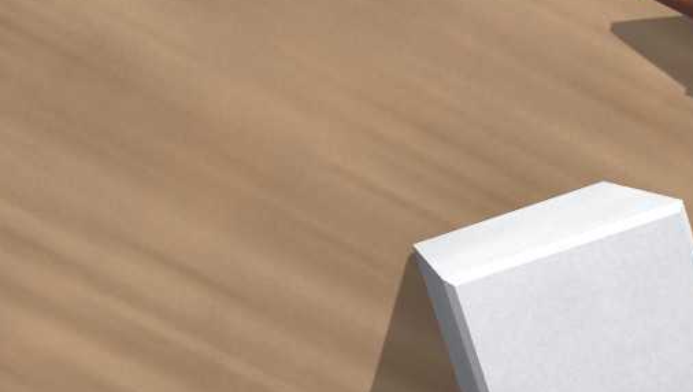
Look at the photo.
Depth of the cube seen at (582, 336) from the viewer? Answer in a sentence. The distance between the lens and the cube seen at (582, 336) is 15.3 centimeters.
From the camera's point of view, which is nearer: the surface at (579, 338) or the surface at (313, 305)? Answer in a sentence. Between the surface at (313, 305) and the surface at (579, 338), the nearer to the camera turns out to be the surface at (579, 338).
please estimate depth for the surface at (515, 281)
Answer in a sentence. The range from the camera to the surface at (515, 281) is 15.2 centimeters.
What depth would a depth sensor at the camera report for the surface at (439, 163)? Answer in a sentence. The range from the camera to the surface at (439, 163) is 19.0 centimeters.
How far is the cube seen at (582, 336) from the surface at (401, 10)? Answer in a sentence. Measured in 3D, the distance from the cube seen at (582, 336) to the surface at (401, 10) is 7.5 centimeters.
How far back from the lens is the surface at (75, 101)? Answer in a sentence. Relative to the camera, the surface at (75, 101) sits at a depth of 18.4 centimeters.
